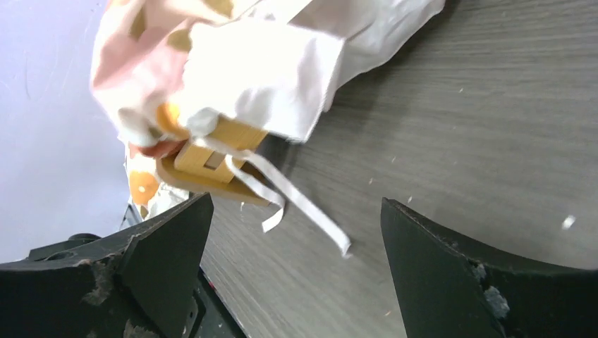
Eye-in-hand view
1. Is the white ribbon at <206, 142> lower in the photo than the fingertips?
No.
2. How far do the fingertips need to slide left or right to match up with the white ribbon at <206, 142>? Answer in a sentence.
For the fingers to line up with the white ribbon at <206, 142>, the hand should shift 6.9 cm left.
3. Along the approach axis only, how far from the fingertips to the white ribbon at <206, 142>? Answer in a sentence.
Along the gripper's pointing direction, the white ribbon at <206, 142> lies ahead of the fingertips by 8.1 cm.
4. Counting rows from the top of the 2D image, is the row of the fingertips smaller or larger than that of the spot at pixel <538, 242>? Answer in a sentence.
The row number is smaller for the fingertips.
